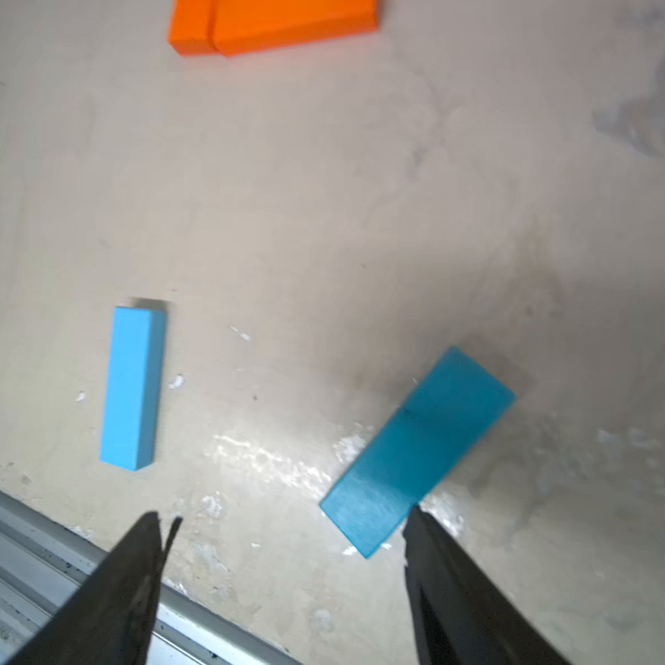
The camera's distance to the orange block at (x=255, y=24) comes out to 0.195m.
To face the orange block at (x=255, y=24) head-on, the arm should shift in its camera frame up.
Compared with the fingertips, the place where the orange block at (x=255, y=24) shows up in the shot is higher.
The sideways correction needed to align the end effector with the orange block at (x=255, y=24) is 0.017m to the left.
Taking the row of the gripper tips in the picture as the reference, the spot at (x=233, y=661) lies below it.
